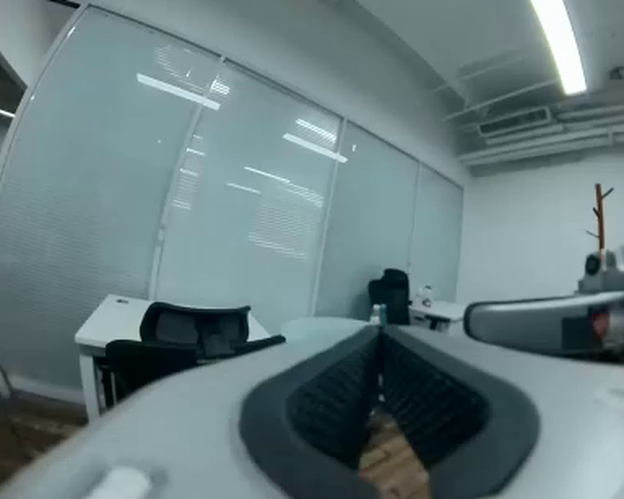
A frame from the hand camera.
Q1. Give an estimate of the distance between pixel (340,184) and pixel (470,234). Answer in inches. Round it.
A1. 88 inches

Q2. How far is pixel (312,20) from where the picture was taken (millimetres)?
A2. 1757 millimetres

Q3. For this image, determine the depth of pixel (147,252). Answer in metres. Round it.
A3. 1.47 metres

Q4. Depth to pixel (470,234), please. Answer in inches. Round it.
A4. 119 inches

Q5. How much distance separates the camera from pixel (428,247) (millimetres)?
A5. 2749 millimetres

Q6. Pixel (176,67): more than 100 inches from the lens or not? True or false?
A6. false

